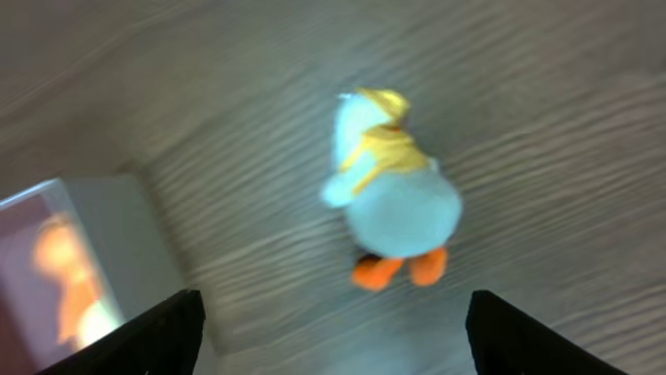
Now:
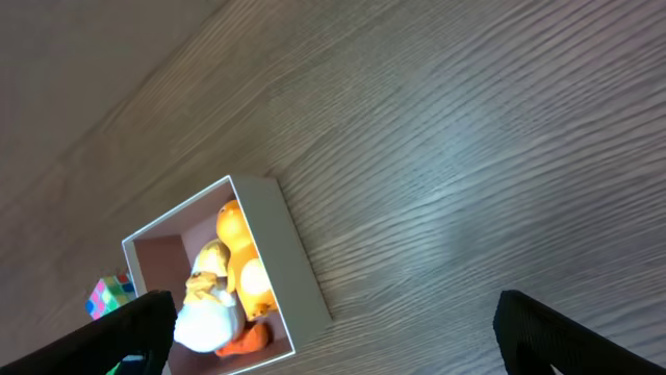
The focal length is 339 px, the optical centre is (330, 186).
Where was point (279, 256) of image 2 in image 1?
[143, 292]
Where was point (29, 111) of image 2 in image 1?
out of view
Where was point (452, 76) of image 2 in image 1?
[380, 59]
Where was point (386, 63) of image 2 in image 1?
[298, 28]
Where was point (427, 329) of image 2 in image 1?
[336, 359]
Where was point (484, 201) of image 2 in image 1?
hidden
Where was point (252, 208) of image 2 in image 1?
[96, 229]
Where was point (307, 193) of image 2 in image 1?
[186, 195]
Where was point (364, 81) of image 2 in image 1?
[268, 50]
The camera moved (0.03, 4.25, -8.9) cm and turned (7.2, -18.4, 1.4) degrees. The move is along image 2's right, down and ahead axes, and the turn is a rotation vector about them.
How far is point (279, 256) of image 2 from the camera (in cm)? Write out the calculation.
Same point in image 1: (143, 292)
Lens distortion: small
Without the rotation = (143, 292) rotated by (-7.2, 18.4, -1.4) degrees = (265, 329)
Parallax in y = 329 − 256 = 73 px
Pixels from centre = 329 − 186 = 143 px
Depth = (focal length × move down − pixels from centre × move ahead) ÷ parallax = (339 × 4.25 − 143 × (-8.9)) ÷ 73 = (1440.75 − (-1272.7)) ÷ 73 = 2713.45 ÷ 73 = 37.2 cm
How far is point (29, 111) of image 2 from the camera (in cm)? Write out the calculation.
Same point in image 1: out of view, so can't triangulate
Depth ≈ 69.4 cm
